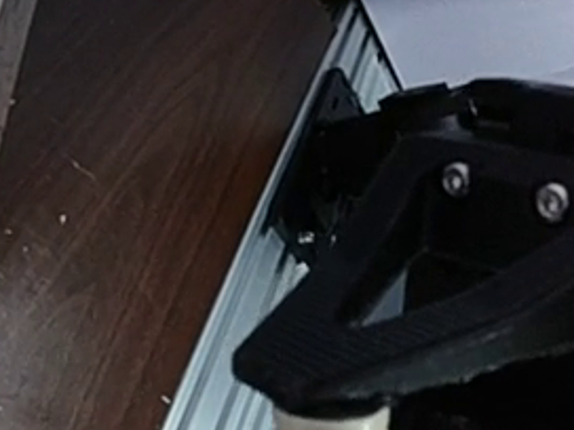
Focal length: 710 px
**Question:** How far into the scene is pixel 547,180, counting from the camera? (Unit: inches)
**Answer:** 4.8 inches

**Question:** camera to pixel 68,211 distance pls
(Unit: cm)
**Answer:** 35.9 centimeters

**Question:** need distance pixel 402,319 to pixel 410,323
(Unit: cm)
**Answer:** 0.2 centimeters

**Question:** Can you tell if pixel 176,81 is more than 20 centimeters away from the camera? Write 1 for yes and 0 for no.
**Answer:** 1

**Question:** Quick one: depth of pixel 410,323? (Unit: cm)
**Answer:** 9.6 centimeters

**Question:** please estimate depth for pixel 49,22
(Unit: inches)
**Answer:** 14.2 inches

